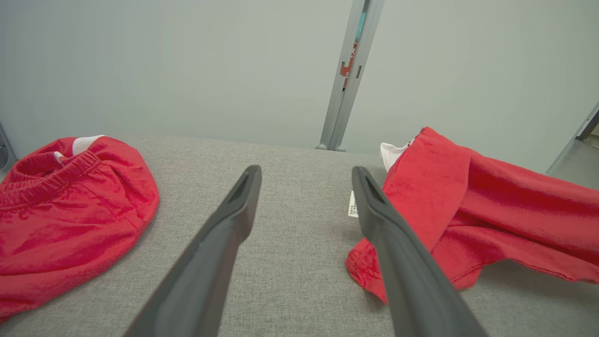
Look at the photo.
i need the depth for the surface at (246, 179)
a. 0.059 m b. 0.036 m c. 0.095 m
c.
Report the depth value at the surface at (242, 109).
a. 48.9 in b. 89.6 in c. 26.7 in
c.
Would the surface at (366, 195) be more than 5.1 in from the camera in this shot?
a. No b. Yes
a.
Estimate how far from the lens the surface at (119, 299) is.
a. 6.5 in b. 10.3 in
a.
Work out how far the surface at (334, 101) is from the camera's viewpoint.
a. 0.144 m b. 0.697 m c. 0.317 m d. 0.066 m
b.
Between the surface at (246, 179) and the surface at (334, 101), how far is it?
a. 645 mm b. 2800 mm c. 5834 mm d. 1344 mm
a.
